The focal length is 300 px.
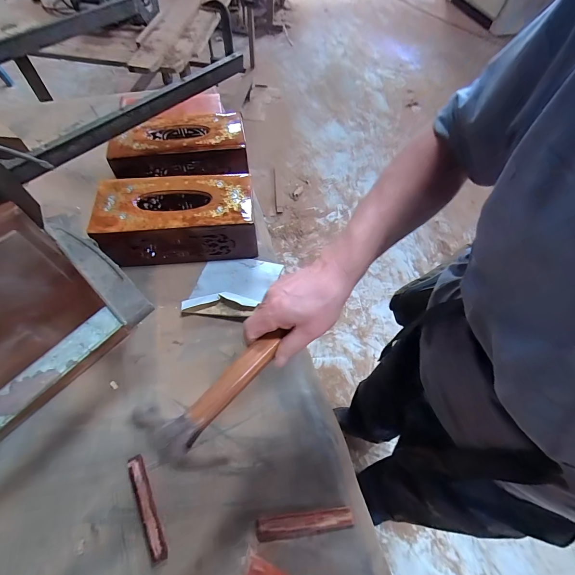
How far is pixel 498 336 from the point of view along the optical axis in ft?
0.81

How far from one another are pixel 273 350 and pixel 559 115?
0.29 metres

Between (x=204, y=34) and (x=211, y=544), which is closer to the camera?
(x=211, y=544)

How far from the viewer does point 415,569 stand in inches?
38.45

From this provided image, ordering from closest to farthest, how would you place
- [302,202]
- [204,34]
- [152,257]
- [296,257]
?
[152,257], [204,34], [296,257], [302,202]

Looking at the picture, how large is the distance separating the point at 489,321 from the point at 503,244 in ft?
0.22

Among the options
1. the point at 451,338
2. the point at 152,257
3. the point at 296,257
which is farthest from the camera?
the point at 296,257

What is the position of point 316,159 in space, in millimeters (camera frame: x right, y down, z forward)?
(190, -838, 1987)

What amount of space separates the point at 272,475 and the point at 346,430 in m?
0.82

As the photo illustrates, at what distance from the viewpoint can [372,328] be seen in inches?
54.31

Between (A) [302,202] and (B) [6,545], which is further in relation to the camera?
(A) [302,202]

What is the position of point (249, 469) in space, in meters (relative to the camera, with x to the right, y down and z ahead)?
(-0.049, 0.239, 0.398)

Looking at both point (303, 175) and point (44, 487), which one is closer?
point (44, 487)

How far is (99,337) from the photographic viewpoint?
0.29 m

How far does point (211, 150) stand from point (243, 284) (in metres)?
0.28

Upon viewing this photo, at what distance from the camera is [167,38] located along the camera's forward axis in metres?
1.02

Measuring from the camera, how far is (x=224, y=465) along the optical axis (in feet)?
1.31

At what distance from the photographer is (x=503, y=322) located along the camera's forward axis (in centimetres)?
23.9

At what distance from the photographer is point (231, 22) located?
7.004 feet

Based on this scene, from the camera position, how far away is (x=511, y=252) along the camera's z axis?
22.3 cm

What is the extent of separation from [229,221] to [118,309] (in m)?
0.24

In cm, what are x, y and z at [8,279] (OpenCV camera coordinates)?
(-27.1, -0.8, 29.6)

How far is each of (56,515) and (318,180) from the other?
185.3cm
